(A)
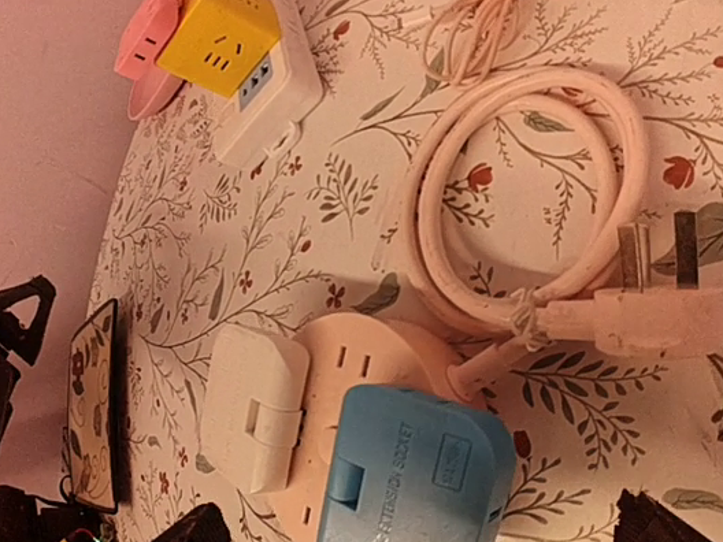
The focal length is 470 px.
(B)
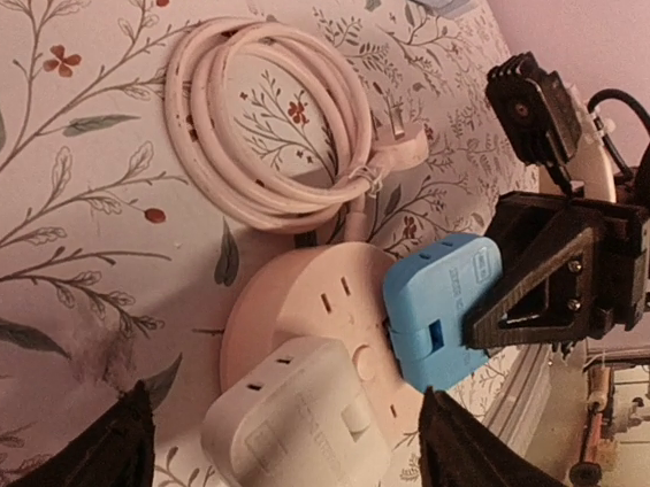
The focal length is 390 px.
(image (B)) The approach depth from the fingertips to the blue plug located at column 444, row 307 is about 5.5 cm.
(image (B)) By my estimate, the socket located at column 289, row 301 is 13.0 cm from the camera.
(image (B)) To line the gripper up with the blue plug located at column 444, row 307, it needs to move 6.4 cm to the right.
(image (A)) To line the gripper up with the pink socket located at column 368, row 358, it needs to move 1.8 cm to the left.
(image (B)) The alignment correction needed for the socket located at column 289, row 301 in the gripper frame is 0.1 cm to the right and 0.5 cm up.
